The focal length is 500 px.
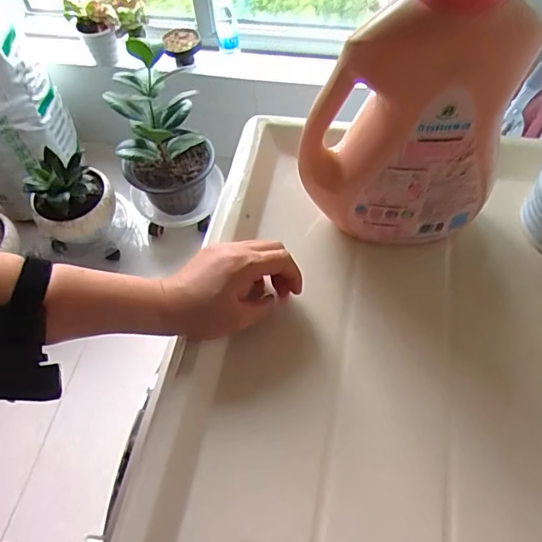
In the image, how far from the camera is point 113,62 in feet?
5.00

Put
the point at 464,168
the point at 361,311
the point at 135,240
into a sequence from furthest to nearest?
1. the point at 135,240
2. the point at 361,311
3. the point at 464,168

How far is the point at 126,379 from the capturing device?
135.1 cm

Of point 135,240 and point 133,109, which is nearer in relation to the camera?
point 133,109

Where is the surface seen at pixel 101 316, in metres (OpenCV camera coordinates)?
(-0.139, 0.038, 0.410)

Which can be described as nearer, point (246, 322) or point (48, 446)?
point (246, 322)

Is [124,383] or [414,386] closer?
[414,386]

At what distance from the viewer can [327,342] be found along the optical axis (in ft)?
1.48

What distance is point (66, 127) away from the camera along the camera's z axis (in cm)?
162.7

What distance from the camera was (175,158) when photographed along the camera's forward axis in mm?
1458

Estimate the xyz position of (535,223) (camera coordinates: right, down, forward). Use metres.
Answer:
(0.264, -0.047, 0.496)

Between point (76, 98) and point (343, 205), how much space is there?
5.525ft

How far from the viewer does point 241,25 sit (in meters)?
1.51

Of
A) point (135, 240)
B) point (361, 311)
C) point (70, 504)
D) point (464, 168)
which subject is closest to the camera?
point (464, 168)

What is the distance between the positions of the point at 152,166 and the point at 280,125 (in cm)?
96.1

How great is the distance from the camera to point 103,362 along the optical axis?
1.36 m

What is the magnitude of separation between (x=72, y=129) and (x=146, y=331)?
147.8 cm

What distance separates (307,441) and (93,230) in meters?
1.30

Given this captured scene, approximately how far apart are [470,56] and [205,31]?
130.3cm

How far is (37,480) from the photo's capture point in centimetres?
126.7

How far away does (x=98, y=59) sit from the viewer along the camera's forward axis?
5.237ft

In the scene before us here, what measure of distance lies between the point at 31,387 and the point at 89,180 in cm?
118.9

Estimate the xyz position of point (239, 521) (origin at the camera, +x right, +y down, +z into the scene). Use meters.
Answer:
(-0.024, 0.194, 0.387)
